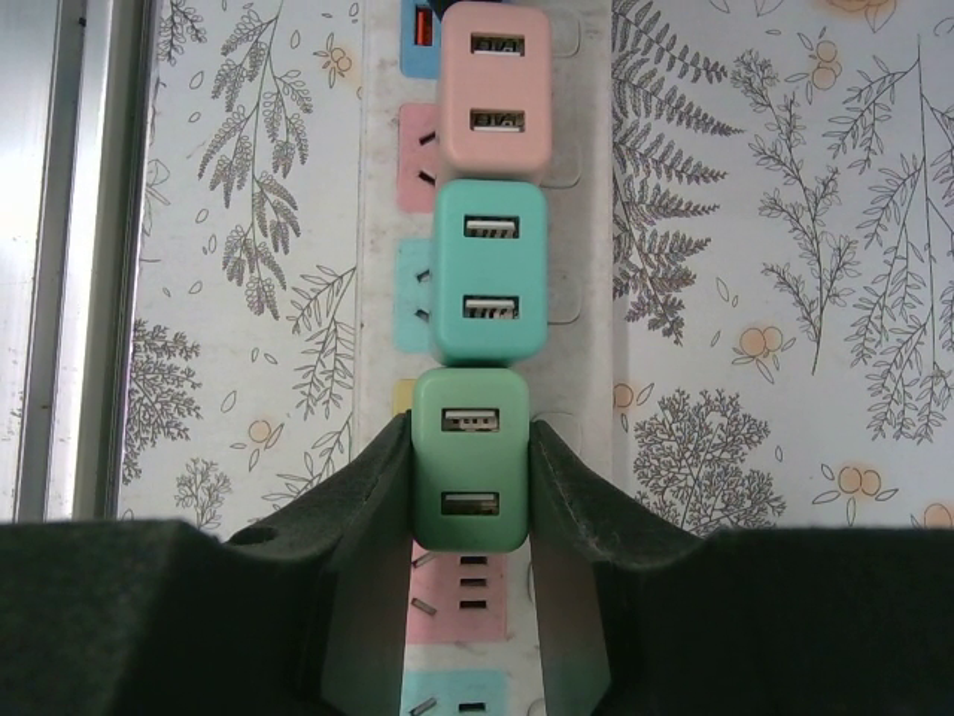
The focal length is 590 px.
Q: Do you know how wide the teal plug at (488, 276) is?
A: roughly 2.6 cm
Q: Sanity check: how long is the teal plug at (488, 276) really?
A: roughly 4.1 cm
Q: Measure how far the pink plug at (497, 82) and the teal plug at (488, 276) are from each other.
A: roughly 4.4 cm
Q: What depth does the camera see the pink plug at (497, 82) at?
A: roughly 13.1 cm
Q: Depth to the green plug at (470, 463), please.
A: roughly 12.6 cm
